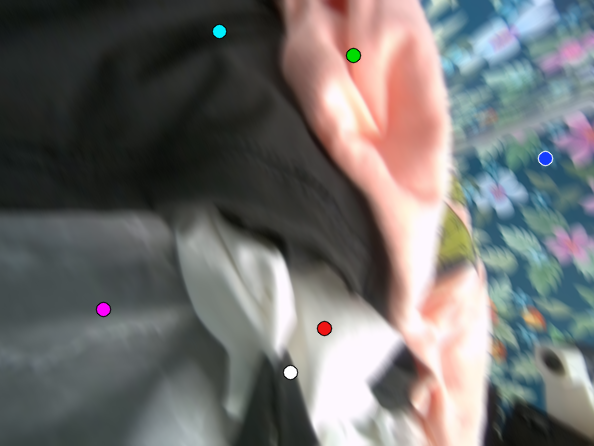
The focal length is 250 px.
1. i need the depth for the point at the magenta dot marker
7.8 cm.
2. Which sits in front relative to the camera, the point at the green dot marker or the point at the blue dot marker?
The point at the green dot marker.
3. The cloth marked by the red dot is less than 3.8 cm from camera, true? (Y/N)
N.
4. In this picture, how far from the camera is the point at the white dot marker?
7.9 cm.
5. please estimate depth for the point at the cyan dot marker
8.5 cm.
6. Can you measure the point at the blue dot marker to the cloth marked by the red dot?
71.3 cm.
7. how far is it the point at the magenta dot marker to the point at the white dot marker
6.5 cm.
